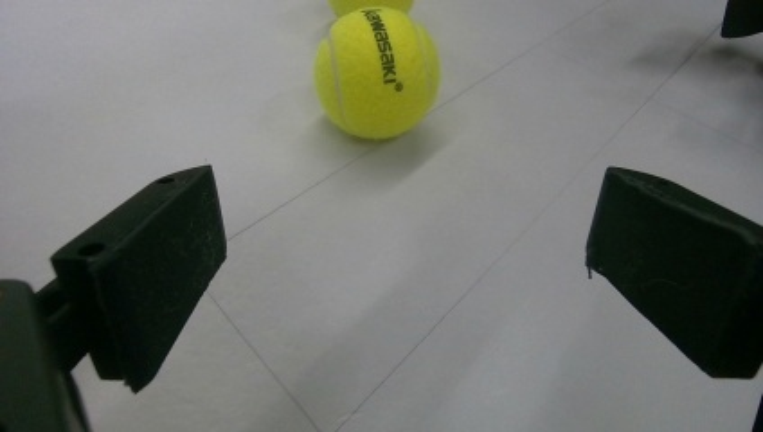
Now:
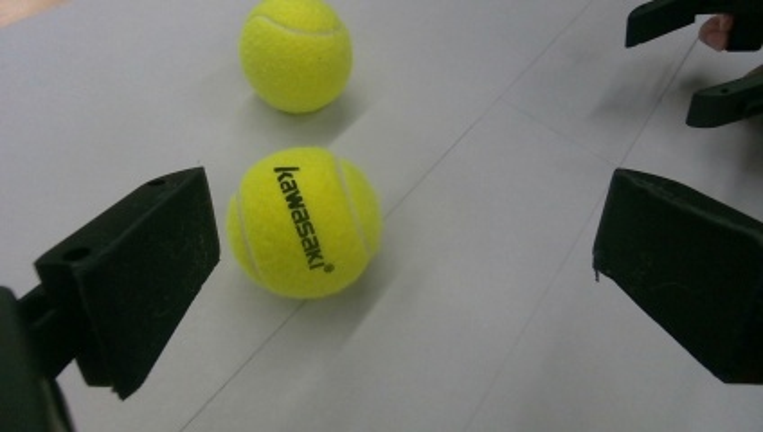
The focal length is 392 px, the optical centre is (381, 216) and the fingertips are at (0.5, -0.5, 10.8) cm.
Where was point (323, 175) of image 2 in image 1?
[399, 15]
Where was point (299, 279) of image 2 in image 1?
[374, 94]
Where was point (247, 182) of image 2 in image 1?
[338, 22]
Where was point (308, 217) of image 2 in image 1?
[388, 37]
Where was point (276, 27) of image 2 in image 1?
out of view
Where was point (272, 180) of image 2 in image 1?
[360, 15]
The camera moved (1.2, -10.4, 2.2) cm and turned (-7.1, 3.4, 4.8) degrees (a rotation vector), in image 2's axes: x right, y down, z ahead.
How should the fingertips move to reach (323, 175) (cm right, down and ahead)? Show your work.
Match in image 1: (399, 15)
Lens distortion: small
With the camera's turn undone = (399, 15) rotated by (7.1, -3.4, -4.8) degrees = (356, -51)
Disparity in y = -51 − 175 = -226 px
Pixels from centre = -51 − 216 = -267 px
Depth = (focal length × move down − pixels from centre × move ahead) ÷ disparity = (392 × (-10.4) − (-267) × 2.2) ÷ (-226) = (-4076.8 − (-587.4)) ÷ (-226) = -3489.4 ÷ (-226) = 15.4 cm
Right of the camera = (x − centre x) × depth ÷ focal length = (323 − 381) × 15.4 ÷ 392 = -2.3 cm
Down from the camera = (y − centre y) × depth ÷ focal length = (175 − 216) × 15.4 ÷ 392 = -1.6 cm
From the fingertips = (right, down, depth) − fingertips = (-2.3, -1.6, 15.4) − (0.5, -0.5, 10.8) = (-2.8, -1.1, 4.6) cm
Would the fingertips close on that exact spot? no
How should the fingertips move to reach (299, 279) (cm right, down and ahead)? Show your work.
Match in image 1: (374, 94)
Lens distortion: small
With the camera's turn undone = (374, 94) rotated by (7.1, -3.4, -4.8) degrees = (337, 40)
Disparity in y = 40 − 279 = -239 px
Pixels from centre = 40 − 216 = -176 px
Depth = (focal length × move down − pixels from centre × move ahead) ÷ disparity = (392 × (-10.4) − (-176) × 2.2) ÷ (-239) = (-4076.8 − (-387.2)) ÷ (-239) = -3689.6 ÷ (-239) = 15.4 cm
Right of the camera = (x − centre x) × depth ÷ focal length = (299 − 381) × 15.4 ÷ 392 = -3.2 cm
Down from the camera = (y − centre y) × depth ÷ focal length = (279 − 216) × 15.4 ÷ 392 = 2.5 cm
From the fingertips = (right, down, depth) − fingertips = (-3.2, 2.5, 15.4) − (0.5, -0.5, 10.8) = (-3.7, 3.0, 4.6) cm
Would the fingertips close on that exact spot? no
